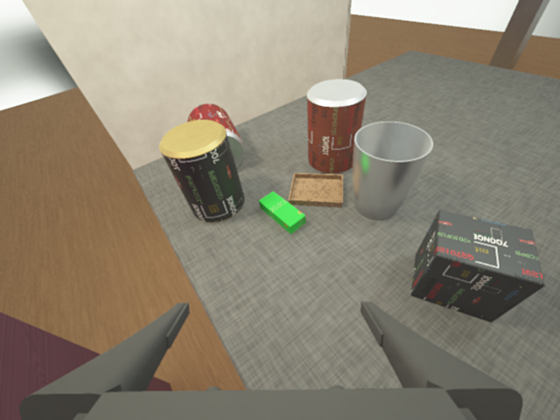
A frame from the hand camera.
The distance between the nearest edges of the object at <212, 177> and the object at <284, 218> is 0.023 m.
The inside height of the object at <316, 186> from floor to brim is 0.008 m.
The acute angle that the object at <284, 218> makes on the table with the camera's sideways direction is 50°.
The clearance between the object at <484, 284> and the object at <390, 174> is 0.044 m.
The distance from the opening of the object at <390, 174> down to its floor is 0.090 m.
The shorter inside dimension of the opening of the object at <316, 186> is 0.053 m.
